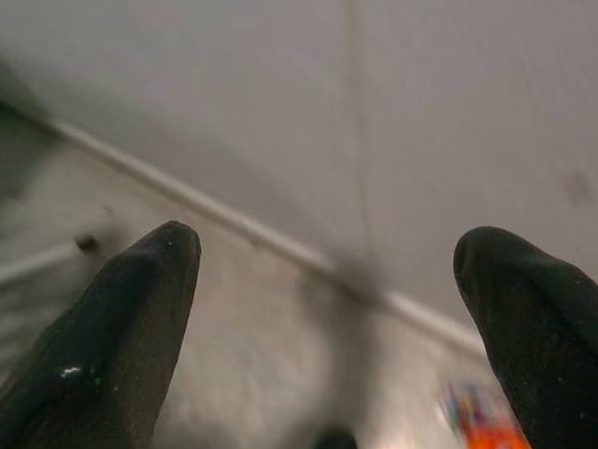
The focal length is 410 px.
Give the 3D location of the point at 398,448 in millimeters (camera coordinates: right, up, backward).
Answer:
(146, -330, -594)

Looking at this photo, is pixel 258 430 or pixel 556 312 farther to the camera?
pixel 258 430

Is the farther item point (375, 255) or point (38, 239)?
point (38, 239)

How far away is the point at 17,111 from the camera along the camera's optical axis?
95.8cm

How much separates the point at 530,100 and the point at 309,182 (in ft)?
0.67

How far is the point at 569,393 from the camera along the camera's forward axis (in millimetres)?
63

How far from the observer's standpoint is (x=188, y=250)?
91mm

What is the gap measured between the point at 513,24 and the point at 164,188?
719mm

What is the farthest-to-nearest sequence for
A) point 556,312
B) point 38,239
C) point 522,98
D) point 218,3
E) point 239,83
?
point 38,239 > point 239,83 > point 218,3 > point 522,98 > point 556,312

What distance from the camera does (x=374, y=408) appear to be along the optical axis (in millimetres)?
617

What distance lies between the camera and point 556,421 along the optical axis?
2.61 inches

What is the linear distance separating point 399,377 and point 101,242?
62.8 centimetres

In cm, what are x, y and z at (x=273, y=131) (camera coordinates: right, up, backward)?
(-1.9, 7.1, -30.4)

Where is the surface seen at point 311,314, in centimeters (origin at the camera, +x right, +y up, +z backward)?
(2.0, -15.0, -67.7)

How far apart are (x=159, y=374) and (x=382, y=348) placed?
610 mm

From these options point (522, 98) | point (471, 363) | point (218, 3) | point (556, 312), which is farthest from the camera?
point (471, 363)

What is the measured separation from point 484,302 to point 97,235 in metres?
0.87

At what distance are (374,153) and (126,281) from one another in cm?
20.9

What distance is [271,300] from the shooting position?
27.43 inches

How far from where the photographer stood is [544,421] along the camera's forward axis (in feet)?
0.23

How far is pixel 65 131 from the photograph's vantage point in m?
0.85

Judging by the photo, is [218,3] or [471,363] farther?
[471,363]

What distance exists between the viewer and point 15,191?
35.71 inches
